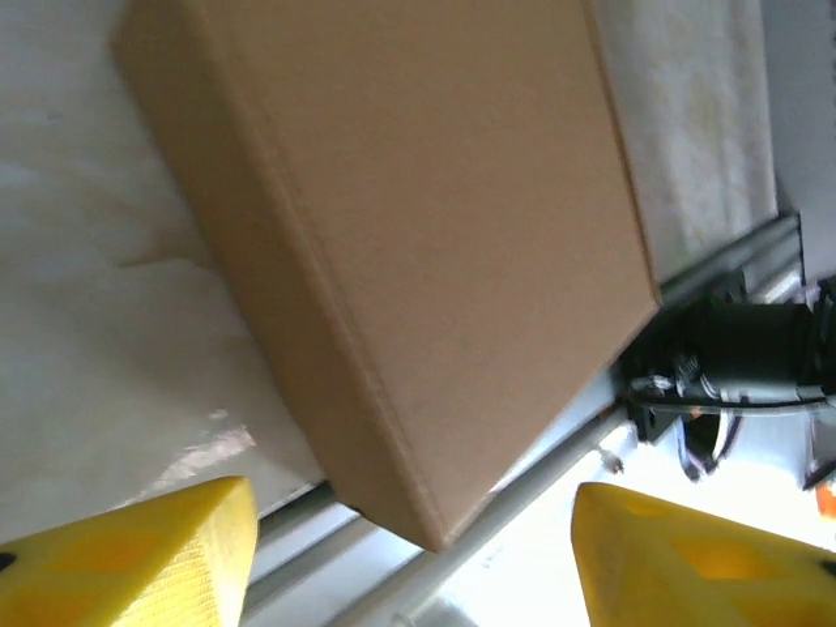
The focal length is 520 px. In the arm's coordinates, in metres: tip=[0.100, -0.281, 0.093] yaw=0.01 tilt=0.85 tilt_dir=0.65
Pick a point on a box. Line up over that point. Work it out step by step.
Box: at (399, 170)
Spot straight below the gripper: (232, 434)
Error right in the picture ≈ 0.021 m
Error up in the picture ≈ 0.072 m
Picture right, in the arm's axes = (cos(yaw), sin(yaw)) = (cos(0.01), sin(0.01)) = (1.000, 0.010)
Picture up, in the arm's axes = (-sin(yaw), cos(yaw)) = (-0.010, 1.000)
Move = error right × picture right + error up × picture up = 0.021 × (1.000, 0.010) + 0.072 × (-0.010, 1.000) = (0.020, 0.072) m
New position = tip + move = (0.100, -0.281) + (0.020, 0.072) = (0.120, -0.209) m
Distance to move = √(0.020² + 0.072²) = 0.075 m
Lined up before the move (within 0.02 m)? 0.075 ≥ 0.02, so no
